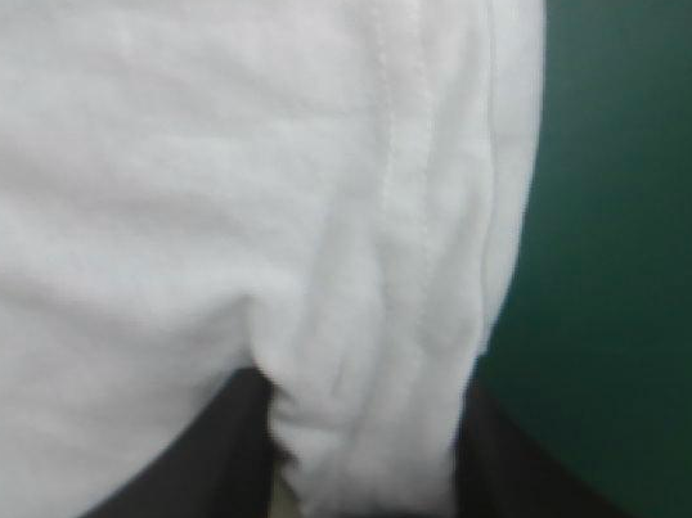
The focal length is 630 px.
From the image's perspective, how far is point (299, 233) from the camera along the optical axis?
10.8 cm

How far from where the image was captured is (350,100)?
10.3 cm

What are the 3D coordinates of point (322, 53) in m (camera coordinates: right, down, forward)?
(-0.004, -0.033, 0.101)

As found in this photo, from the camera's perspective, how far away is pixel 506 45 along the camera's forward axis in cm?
9.9

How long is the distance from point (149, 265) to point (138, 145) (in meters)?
0.020

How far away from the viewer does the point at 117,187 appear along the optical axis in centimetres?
10.4

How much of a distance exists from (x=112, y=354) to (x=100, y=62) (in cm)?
4.8

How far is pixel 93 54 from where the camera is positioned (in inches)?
4.04

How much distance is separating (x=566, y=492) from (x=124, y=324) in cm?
7.2

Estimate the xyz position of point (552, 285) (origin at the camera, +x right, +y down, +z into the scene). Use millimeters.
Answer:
(35, 5, 108)

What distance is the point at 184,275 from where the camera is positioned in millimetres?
106

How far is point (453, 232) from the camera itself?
0.340 ft

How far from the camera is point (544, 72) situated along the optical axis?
0.100 m

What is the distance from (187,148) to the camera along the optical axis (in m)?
0.104

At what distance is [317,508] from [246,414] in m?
0.028

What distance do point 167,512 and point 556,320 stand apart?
69mm

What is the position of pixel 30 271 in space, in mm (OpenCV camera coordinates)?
(-52, 2, 106)

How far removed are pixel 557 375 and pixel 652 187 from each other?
36mm
